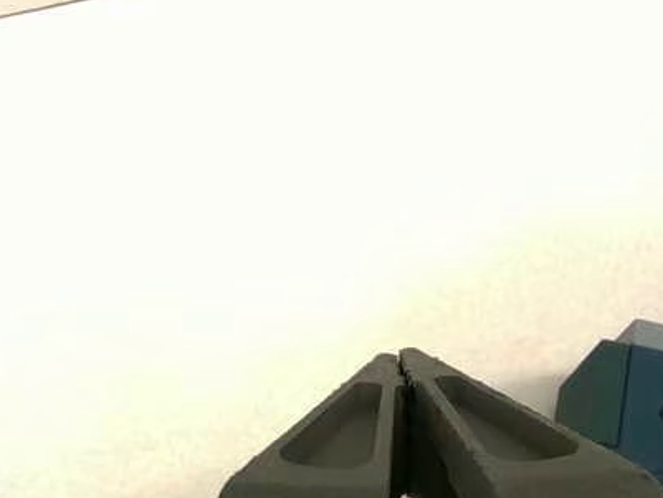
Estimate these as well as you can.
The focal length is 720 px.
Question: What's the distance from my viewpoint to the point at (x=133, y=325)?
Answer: roughly 37.2 cm

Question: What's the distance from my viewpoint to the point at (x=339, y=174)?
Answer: roughly 39.7 cm

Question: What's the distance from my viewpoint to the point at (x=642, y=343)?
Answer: roughly 25.6 cm

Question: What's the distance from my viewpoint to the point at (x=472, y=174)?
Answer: roughly 39.0 cm

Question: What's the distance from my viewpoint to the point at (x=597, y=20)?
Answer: roughly 42.4 cm

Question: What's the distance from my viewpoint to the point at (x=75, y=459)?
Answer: roughly 34.7 cm

